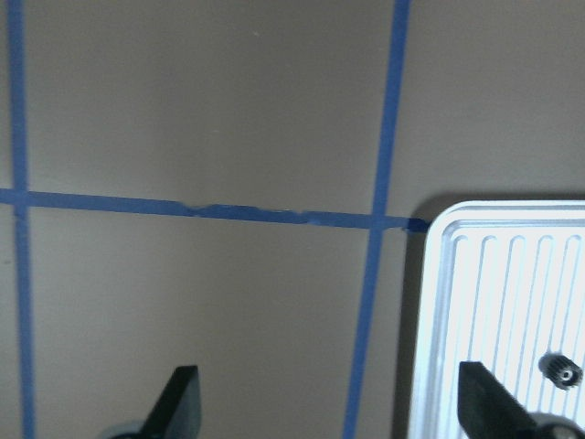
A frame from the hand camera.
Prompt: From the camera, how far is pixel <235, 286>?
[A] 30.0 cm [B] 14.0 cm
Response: [A]

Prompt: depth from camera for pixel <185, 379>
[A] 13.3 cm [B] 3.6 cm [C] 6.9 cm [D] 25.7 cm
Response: [A]

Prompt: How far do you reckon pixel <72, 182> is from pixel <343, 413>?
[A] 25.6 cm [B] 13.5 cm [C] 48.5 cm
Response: [A]

